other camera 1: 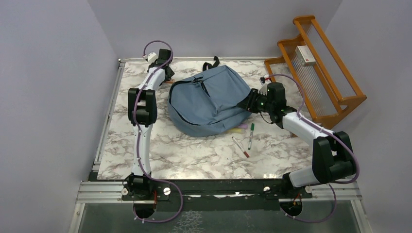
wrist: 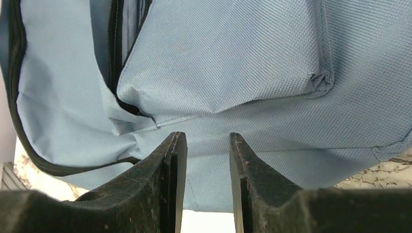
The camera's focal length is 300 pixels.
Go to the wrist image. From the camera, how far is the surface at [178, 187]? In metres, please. 0.120 m
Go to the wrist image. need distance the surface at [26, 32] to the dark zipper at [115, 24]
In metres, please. 0.174 m
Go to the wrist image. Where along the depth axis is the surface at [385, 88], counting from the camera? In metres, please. 0.137 m
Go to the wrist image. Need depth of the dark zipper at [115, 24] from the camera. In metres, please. 0.249 m
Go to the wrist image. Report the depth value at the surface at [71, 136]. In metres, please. 0.302 m
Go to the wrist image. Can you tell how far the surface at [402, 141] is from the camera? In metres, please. 0.141 m
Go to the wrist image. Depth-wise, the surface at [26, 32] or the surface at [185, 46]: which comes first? The surface at [185, 46]
